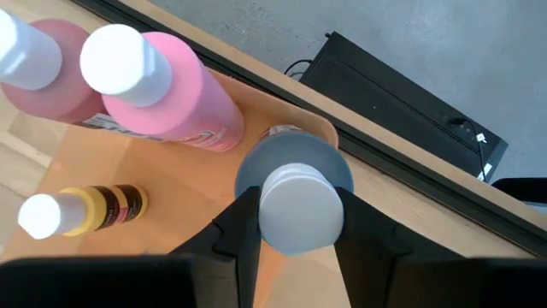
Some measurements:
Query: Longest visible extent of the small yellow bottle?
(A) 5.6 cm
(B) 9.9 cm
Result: B
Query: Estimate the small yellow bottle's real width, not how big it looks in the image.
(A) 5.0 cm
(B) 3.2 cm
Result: B
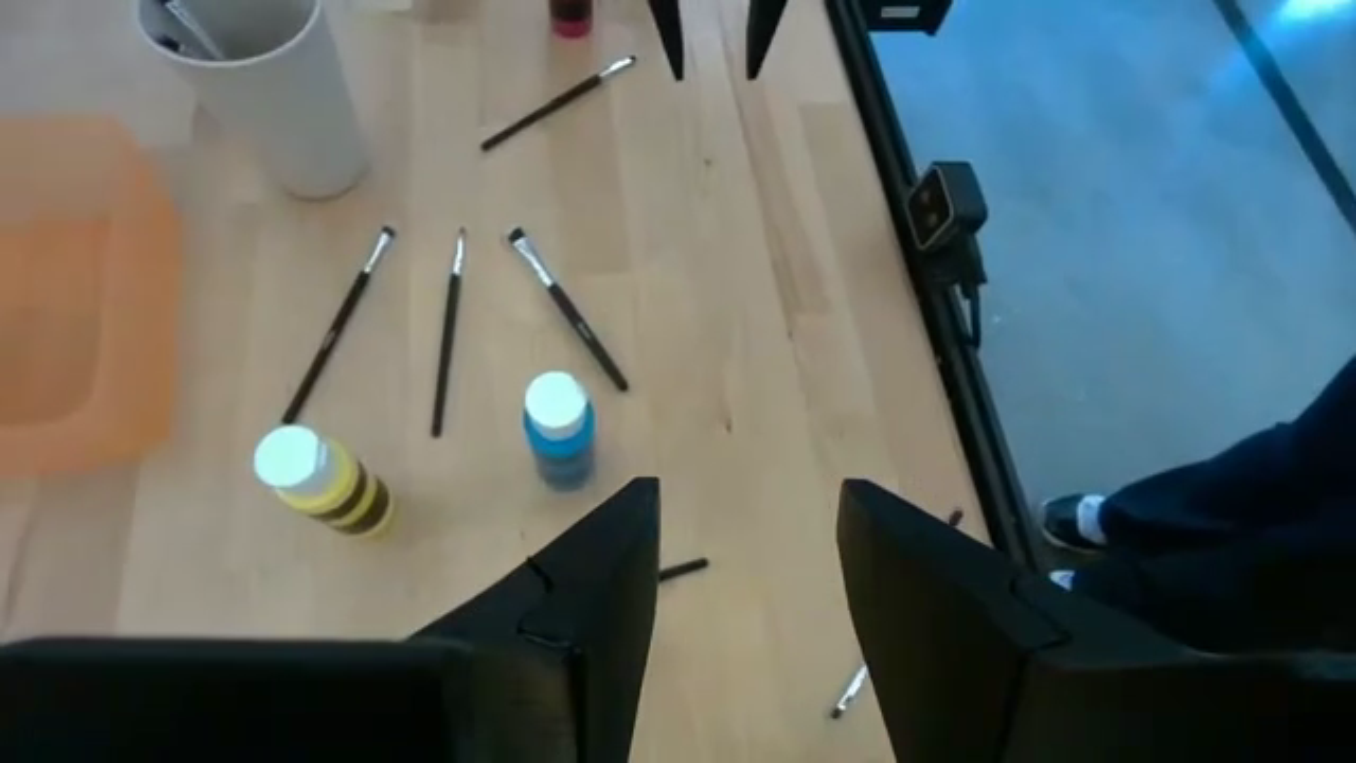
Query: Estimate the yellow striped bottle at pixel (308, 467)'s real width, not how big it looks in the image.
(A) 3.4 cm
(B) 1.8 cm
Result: A
